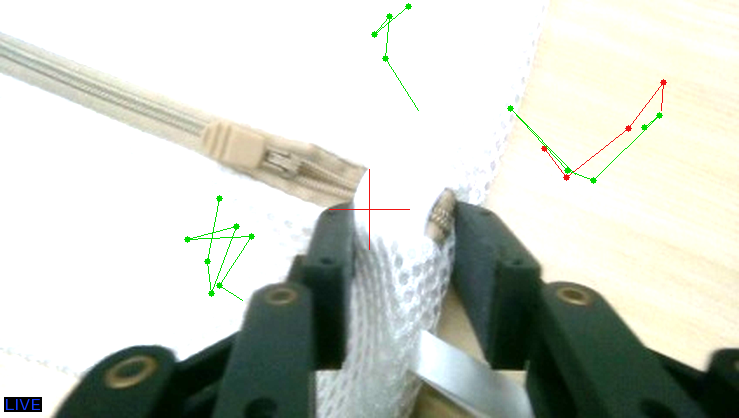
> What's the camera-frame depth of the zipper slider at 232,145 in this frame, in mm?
about 99 mm
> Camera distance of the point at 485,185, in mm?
about 99 mm
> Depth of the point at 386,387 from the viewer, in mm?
about 89 mm
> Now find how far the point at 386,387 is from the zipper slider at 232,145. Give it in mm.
about 72 mm
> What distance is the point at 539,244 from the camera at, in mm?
about 118 mm
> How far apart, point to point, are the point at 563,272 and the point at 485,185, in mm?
about 43 mm
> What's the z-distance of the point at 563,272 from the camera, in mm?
about 116 mm
